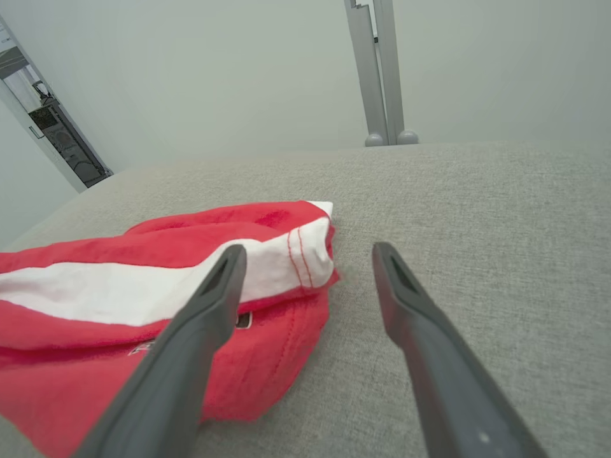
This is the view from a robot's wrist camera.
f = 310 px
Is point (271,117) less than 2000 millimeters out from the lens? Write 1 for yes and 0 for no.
1
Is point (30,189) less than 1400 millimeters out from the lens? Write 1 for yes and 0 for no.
1
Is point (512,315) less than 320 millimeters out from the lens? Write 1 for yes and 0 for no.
1
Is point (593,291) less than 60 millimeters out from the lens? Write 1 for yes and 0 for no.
0
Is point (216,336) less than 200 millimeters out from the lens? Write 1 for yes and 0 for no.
1
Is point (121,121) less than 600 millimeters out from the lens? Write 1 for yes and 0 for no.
0
